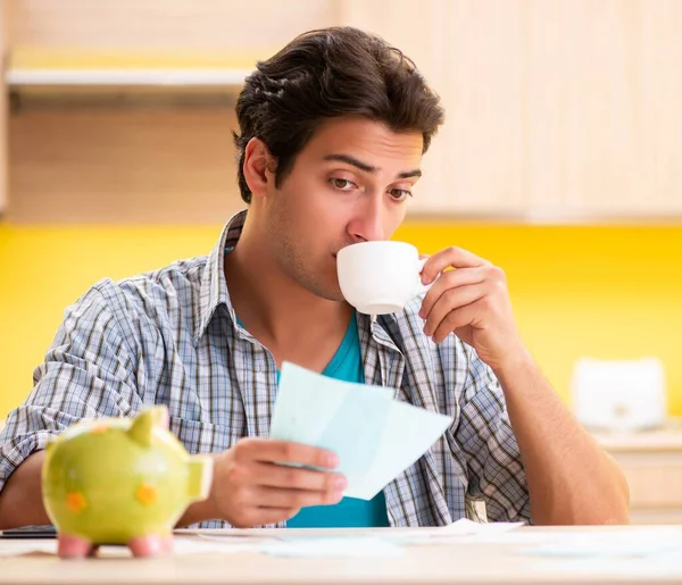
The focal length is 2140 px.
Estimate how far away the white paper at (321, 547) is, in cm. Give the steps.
Edge pixels: (260, 546), (399, 546)
True size ≈ 9.6 cm
Size in the image = 399 - 260 = 139 px
Depth = focal length × true size / size in the image = 2140 × 9.6 / 139 = 147.8 cm
